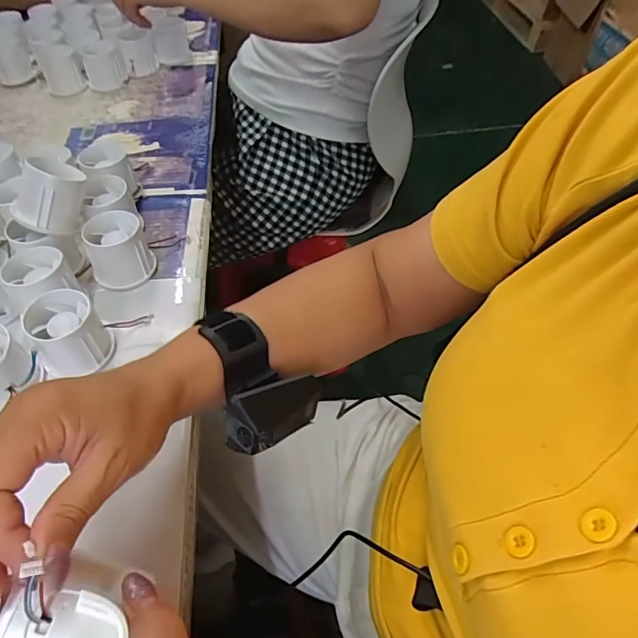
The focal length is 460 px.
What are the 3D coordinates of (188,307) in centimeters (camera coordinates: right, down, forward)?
(-12.1, -1.0, 40.1)

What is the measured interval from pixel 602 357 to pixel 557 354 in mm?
18

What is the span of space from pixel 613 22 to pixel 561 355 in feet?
5.217

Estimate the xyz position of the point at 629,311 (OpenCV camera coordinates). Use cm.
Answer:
(11.6, -0.3, 19.2)

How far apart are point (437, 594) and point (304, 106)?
671 millimetres

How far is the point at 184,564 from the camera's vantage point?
0.930ft

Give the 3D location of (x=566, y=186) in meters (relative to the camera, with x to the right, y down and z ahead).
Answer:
(0.112, -0.061, 0.230)

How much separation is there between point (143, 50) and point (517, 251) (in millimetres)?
666

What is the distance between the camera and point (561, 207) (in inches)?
9.11

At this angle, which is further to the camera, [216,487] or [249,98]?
[249,98]

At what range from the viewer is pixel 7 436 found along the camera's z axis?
0.568ft

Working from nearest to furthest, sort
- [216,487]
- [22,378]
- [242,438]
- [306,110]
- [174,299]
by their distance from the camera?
[242,438] → [22,378] → [174,299] → [216,487] → [306,110]

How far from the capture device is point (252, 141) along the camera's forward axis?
29.77 inches

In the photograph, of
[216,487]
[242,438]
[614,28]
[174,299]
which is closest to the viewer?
[242,438]

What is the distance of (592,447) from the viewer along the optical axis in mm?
197

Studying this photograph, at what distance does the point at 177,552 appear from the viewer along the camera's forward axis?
0.285 meters

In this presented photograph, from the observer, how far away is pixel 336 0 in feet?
1.493

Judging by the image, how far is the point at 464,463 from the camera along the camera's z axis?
0.235m

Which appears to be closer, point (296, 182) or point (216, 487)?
point (216, 487)

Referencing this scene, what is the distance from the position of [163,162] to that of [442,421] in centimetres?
45.2

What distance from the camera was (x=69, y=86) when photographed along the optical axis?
641mm

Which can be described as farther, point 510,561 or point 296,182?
point 296,182

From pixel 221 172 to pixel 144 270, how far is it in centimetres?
41.1
